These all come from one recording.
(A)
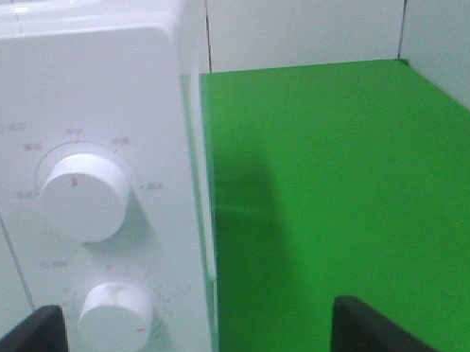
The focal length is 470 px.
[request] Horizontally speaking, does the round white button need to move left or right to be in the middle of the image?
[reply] right
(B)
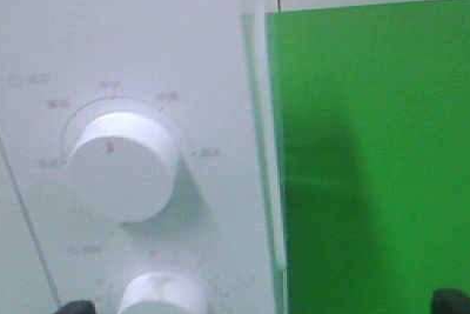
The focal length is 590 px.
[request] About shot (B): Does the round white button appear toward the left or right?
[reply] left
